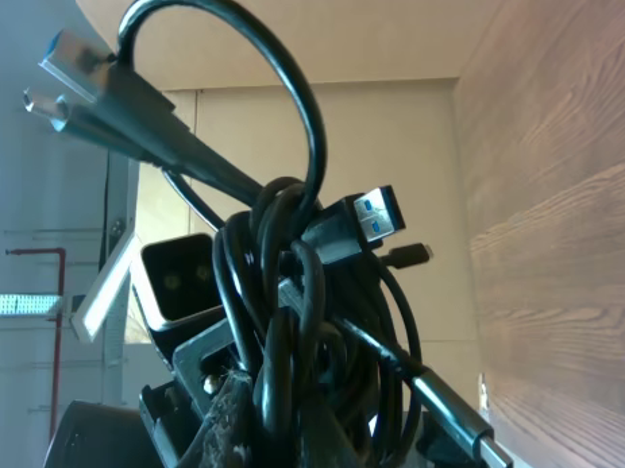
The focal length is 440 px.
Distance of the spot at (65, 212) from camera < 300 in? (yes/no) yes
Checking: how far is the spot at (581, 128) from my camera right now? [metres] 0.570 m
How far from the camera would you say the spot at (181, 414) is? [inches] 7.3 in
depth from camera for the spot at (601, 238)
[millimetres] 541 mm
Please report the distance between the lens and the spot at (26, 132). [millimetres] 3194 mm
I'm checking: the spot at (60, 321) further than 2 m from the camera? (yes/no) yes
